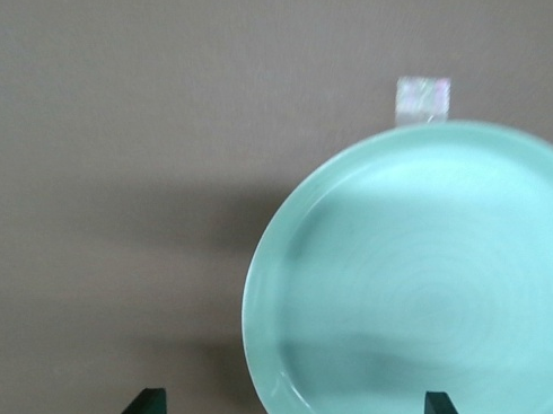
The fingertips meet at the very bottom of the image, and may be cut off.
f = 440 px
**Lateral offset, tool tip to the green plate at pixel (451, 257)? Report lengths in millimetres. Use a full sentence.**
Taken left-right from the claw, the green plate is located 72 mm to the right.

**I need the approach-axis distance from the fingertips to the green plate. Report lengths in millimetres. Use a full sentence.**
Moving straight along its axis, the tool tip reaches the level of the green plate after 52 mm.

